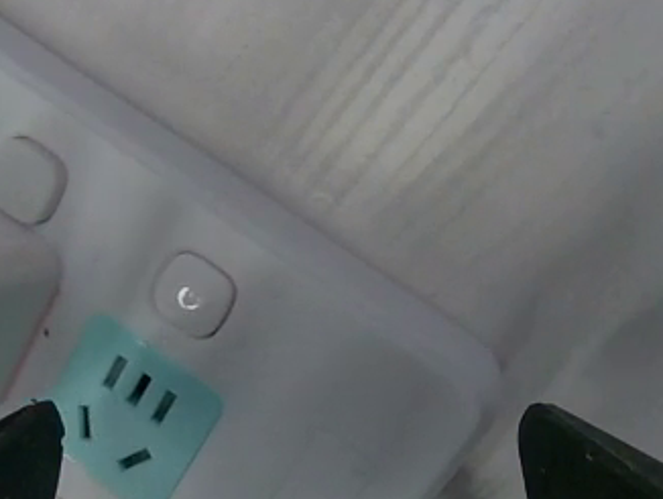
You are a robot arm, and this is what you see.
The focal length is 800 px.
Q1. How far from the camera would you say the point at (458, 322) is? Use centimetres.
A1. ~17 cm

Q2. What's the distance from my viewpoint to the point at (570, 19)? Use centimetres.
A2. ~16 cm

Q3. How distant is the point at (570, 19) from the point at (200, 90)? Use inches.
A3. ~3 in

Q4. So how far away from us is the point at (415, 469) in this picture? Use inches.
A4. ~6 in

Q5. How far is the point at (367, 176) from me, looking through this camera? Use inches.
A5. ~7 in

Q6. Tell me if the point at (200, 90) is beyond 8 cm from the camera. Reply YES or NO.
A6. YES

